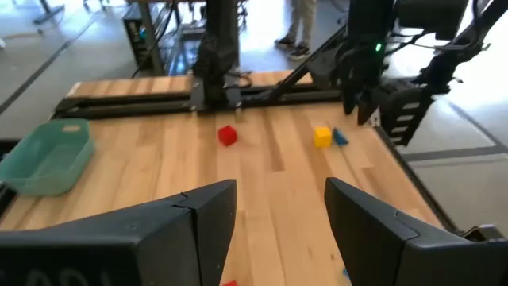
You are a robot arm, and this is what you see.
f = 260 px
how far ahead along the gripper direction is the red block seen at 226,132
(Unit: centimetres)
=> 42.8
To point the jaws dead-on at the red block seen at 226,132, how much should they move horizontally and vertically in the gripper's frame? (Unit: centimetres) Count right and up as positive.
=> -7.5, -10.5
